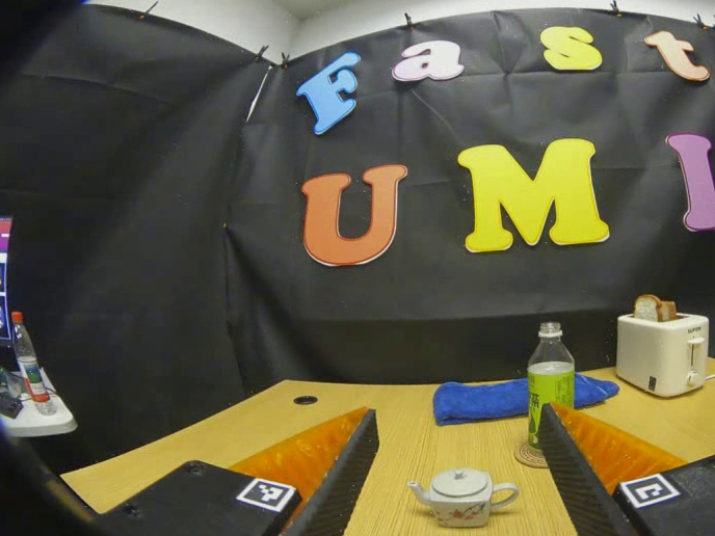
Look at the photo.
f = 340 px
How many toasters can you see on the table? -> There is one toaster on the table.
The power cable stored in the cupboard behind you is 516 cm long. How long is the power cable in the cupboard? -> The power cable in the cupboard is 516 cm long.
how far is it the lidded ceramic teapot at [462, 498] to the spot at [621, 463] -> 208 mm.
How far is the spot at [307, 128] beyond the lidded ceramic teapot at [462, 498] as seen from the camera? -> 765 mm.
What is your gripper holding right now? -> My gripper isn't holding anything; its jaws are open.
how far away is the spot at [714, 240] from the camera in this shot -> 434 mm.
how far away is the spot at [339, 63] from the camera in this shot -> 970 mm.
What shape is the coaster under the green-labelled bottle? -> Round and flat
